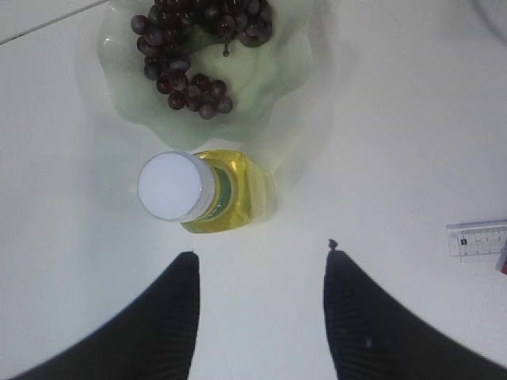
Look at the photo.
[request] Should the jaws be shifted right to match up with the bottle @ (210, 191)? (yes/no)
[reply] No
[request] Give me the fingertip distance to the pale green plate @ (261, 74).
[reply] approx 335 mm
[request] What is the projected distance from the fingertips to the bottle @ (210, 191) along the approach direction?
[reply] 107 mm in the pointing direction.
